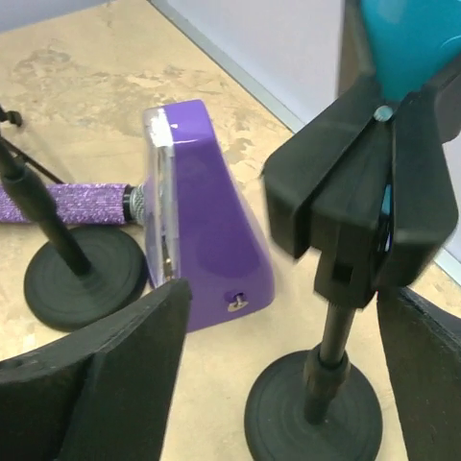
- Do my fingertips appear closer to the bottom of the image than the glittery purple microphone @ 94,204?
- Yes.
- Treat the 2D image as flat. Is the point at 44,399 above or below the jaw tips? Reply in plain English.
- The point at 44,399 appears below the jaw tips in the 2D image.
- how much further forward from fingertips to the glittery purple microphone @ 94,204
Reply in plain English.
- The approach-axis offset between the TCP and the glittery purple microphone @ 94,204 is 21.4 cm.
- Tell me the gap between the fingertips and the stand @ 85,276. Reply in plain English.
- The straight-line distance between the gripper tips and the stand @ 85,276 is 29.1 cm.
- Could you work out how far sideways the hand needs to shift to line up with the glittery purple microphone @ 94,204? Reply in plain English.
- Measured left/right from the fingertips, the glittery purple microphone @ 94,204 sits 18.0 cm left.
